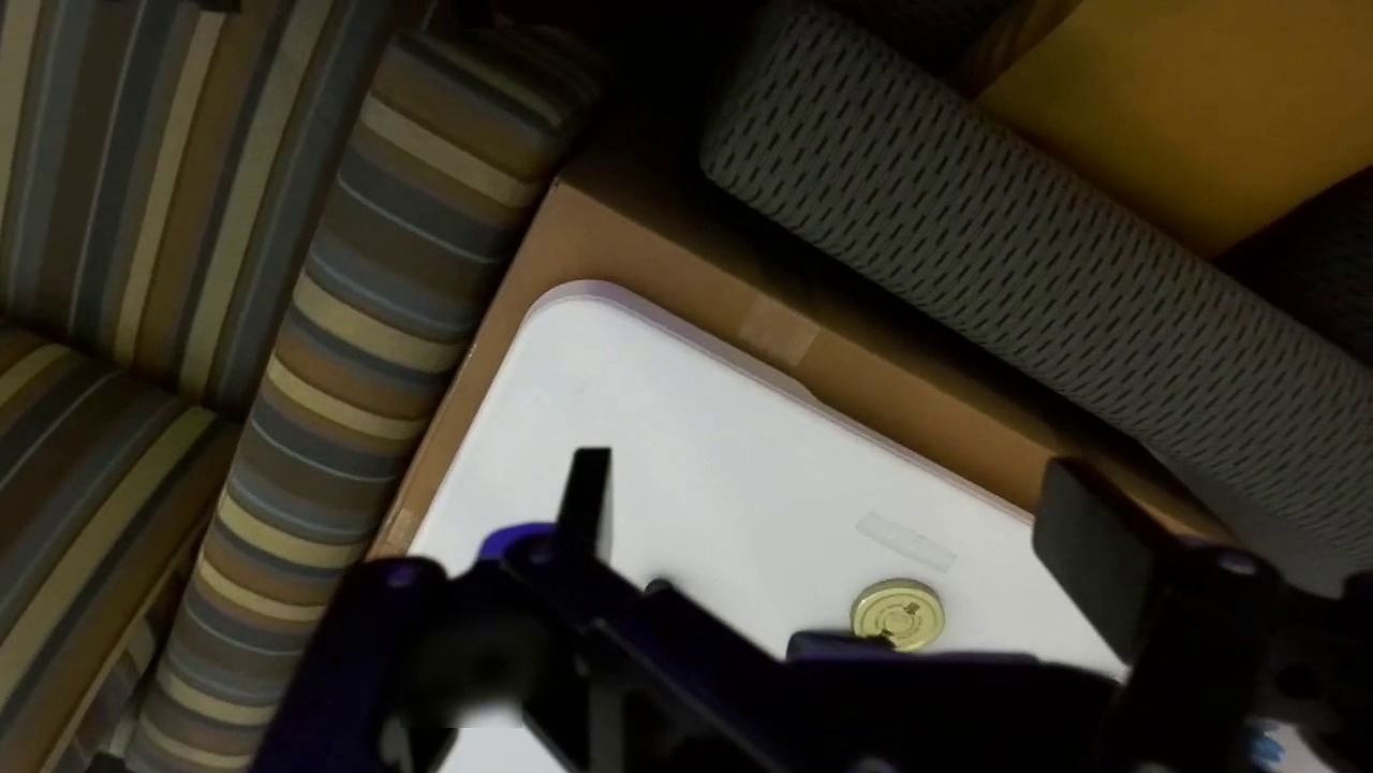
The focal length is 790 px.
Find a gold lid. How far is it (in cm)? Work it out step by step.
Pixel: (898, 610)
Edges: (858, 597), (941, 629)
Span in the image = sqrt((941 - 858)**2 + (629 - 597)**2) = 89 px
Physical span ~ 6.8 cm
Depth = focal length * physical span / span in the image = 790 * 6.8 / 89 = 60.4 cm
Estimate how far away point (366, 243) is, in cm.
54.0
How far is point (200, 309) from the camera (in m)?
0.78
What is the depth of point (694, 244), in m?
0.52
